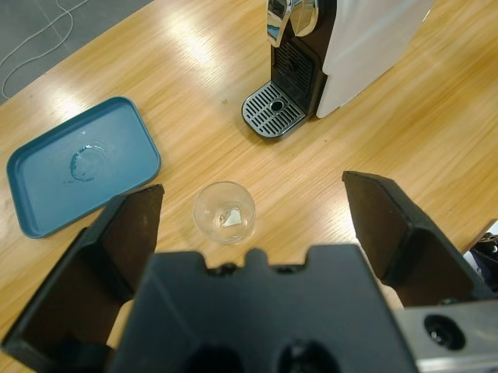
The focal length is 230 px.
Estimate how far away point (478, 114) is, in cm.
35.6
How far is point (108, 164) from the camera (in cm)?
37.3
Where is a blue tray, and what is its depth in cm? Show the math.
Location: (97, 155)
Edges: (14, 201), (146, 130)
Size in the image = sqrt((146 - 14)^2 + (201 - 130)^2) = 150 px
Real size: about 23.8 cm
Depth = focal length * real size / size in the image = 230 * 23.8 / 150 = 36.5 cm
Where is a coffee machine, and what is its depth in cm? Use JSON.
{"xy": [332, 46], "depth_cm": 22.9}
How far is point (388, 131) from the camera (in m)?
0.359
